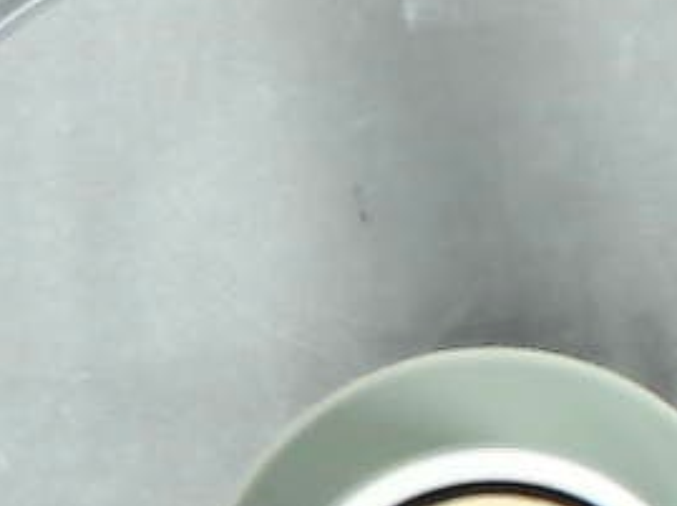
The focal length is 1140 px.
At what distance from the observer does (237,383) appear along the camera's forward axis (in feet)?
1.387

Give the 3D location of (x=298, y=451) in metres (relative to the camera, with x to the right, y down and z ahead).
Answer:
(-0.005, 0.023, 0.133)

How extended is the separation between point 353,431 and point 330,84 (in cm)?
33.4

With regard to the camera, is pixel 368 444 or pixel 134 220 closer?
pixel 368 444

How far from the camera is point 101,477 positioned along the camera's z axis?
0.419 meters

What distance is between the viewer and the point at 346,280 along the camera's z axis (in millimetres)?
429

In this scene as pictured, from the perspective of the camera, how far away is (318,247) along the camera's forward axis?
1.425ft

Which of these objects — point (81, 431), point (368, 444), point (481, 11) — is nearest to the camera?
point (368, 444)

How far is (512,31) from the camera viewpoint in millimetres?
453

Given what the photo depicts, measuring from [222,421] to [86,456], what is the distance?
4.9 cm

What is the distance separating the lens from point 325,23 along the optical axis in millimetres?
462

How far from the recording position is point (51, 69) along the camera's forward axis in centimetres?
47.0

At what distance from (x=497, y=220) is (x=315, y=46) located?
100 millimetres

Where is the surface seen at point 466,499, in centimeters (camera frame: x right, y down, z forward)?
(1.2, 2.3, 10.5)

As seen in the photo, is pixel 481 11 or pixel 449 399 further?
pixel 481 11

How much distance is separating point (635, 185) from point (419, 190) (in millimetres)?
82

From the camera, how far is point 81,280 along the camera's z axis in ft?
1.451

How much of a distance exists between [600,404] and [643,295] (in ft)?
0.966

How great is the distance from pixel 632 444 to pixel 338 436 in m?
0.034

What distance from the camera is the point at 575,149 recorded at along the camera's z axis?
433 millimetres

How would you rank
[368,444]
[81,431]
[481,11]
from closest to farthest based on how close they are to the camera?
[368,444]
[81,431]
[481,11]

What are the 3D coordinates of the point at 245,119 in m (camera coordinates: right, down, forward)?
(-0.035, -0.051, 0.453)
